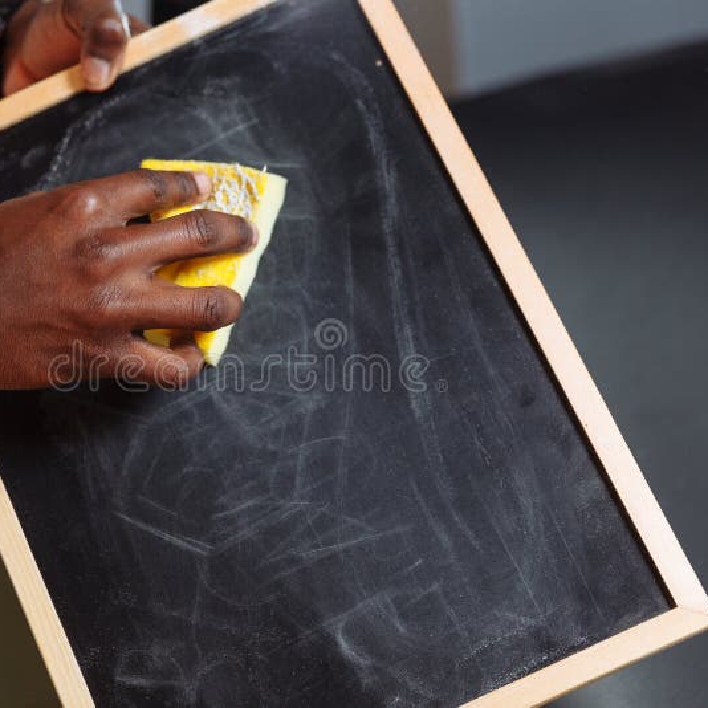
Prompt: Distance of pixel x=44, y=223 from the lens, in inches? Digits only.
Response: 28.8

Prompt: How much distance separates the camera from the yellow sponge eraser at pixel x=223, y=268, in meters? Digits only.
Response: 0.772

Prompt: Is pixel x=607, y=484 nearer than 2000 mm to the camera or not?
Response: yes

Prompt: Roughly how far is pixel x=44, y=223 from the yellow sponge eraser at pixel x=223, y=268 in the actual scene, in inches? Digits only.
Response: 3.7

